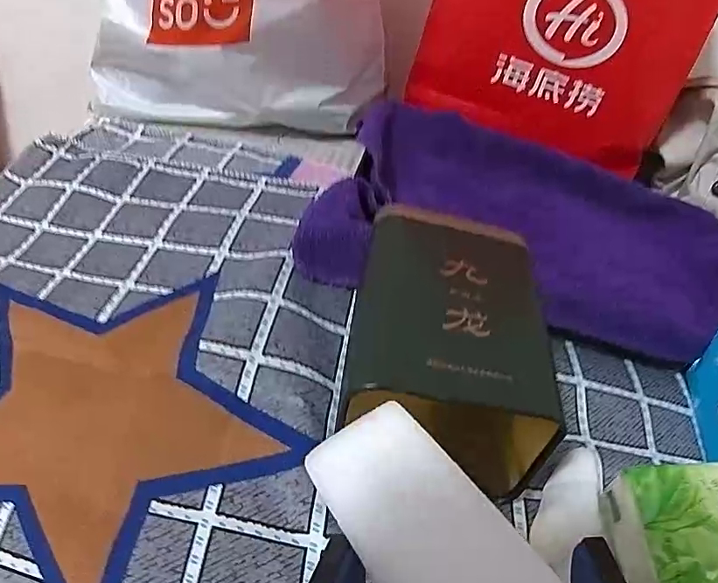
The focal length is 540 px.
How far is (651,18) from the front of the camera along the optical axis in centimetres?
36.2

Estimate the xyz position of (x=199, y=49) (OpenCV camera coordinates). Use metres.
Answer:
(-0.123, -0.182, 0.360)

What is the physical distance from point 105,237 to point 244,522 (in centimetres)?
20.0

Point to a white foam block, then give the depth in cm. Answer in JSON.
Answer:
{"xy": [450, 550], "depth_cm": 9.2}

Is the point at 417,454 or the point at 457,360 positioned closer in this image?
the point at 417,454

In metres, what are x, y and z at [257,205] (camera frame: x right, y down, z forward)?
(-0.067, -0.057, 0.347)

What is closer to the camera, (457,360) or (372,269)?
(457,360)

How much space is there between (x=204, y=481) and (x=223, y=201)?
202 millimetres

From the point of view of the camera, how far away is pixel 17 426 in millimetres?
197

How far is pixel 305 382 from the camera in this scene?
24.0cm

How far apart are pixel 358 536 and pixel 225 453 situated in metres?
0.124

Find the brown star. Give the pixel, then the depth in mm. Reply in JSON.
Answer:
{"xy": [101, 436], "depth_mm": 202}

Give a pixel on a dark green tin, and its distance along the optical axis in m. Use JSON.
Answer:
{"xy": [450, 349], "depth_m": 0.189}

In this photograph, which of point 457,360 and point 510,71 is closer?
point 457,360

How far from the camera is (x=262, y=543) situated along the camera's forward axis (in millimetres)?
181

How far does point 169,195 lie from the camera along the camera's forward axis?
34.3 cm

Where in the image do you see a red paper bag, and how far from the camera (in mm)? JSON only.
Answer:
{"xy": [564, 25], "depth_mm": 385}

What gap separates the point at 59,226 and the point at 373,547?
0.986ft

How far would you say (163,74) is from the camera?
387mm

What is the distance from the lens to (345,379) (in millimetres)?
184

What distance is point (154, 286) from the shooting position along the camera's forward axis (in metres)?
0.276
